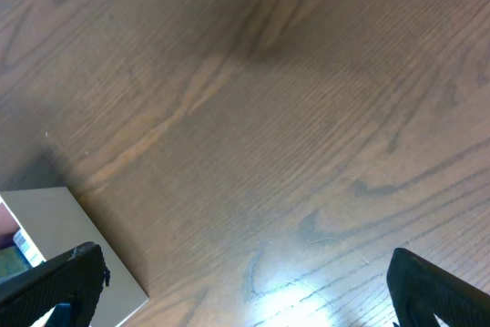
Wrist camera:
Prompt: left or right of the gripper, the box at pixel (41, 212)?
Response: Left.

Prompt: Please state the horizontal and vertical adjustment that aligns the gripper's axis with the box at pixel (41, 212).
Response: Left by 9.1 inches, then down by 4.7 inches.

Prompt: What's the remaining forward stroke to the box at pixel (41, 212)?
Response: 8.1 inches.

